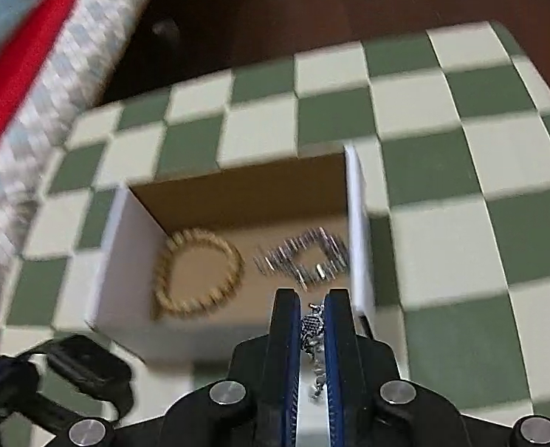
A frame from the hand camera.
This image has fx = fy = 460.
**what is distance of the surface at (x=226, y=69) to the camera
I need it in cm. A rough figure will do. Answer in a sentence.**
The camera is separated from the surface at (x=226, y=69) by 130cm.

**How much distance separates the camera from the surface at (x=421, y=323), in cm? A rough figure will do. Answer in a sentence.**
Looking through the camera, the surface at (x=421, y=323) is about 29cm away.

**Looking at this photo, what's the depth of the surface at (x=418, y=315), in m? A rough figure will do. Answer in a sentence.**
From the viewpoint of this photo, the surface at (x=418, y=315) is 0.29m away.

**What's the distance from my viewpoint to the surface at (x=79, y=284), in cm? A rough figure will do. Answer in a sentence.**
Seen from the camera, the surface at (x=79, y=284) lies at a depth of 39cm.

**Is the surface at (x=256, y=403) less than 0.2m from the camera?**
Yes.

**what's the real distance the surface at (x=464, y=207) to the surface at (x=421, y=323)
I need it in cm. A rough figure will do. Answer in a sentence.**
distance from the surface at (x=464, y=207) to the surface at (x=421, y=323) is roughly 10cm

